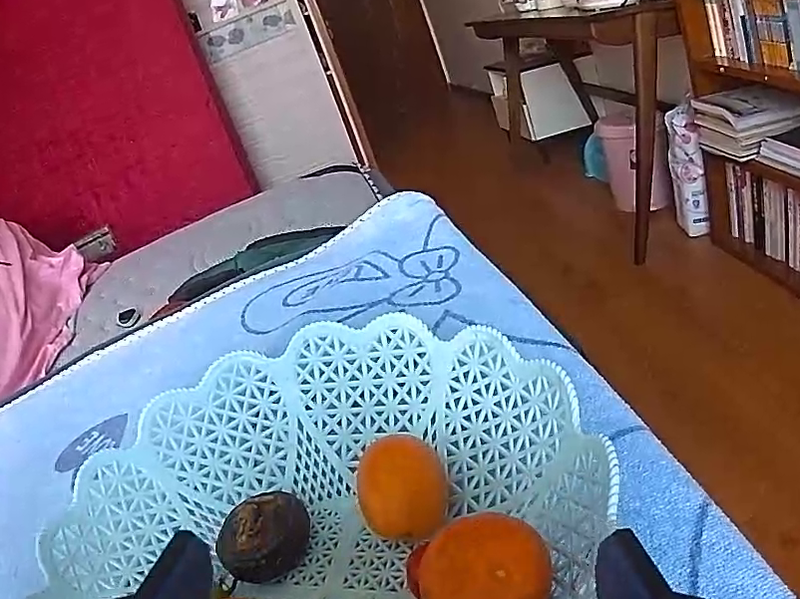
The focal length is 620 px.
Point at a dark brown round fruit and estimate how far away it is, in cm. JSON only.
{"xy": [263, 539], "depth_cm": 22.6}
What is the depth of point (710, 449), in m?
1.093
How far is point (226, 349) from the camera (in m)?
0.408
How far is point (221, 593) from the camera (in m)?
0.236
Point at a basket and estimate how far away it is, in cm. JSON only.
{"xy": [291, 423], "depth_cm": 27.8}
